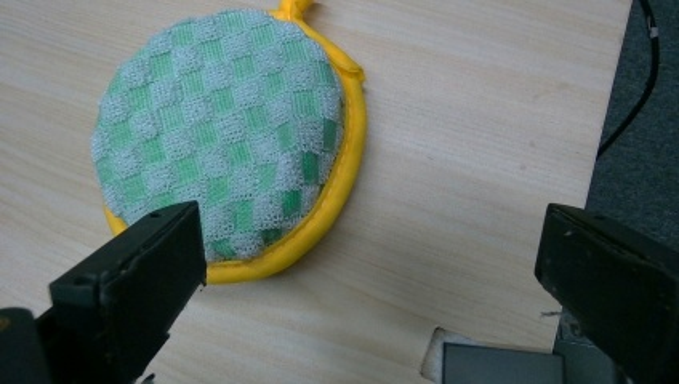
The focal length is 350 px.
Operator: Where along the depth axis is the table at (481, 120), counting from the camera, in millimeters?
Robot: Approx. 157mm
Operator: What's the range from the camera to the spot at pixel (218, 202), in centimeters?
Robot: Approx. 13.1cm
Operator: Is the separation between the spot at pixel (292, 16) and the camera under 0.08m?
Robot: Nope
